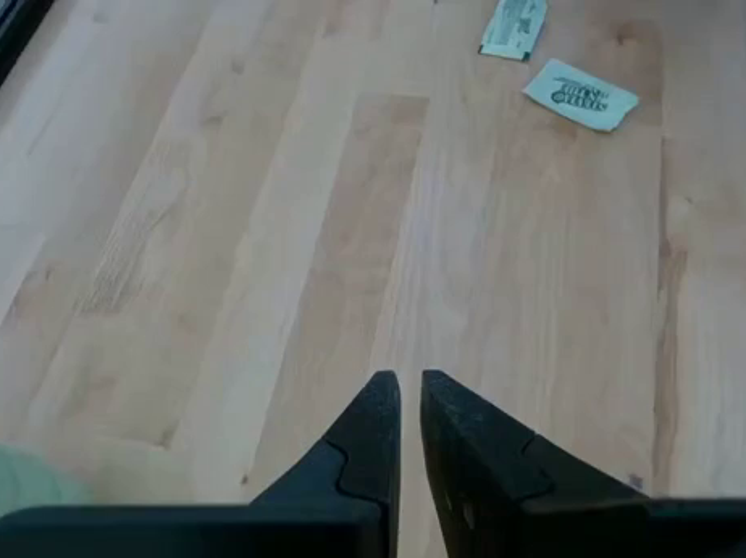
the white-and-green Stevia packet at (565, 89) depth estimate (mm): 327
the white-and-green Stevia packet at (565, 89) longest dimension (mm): 59
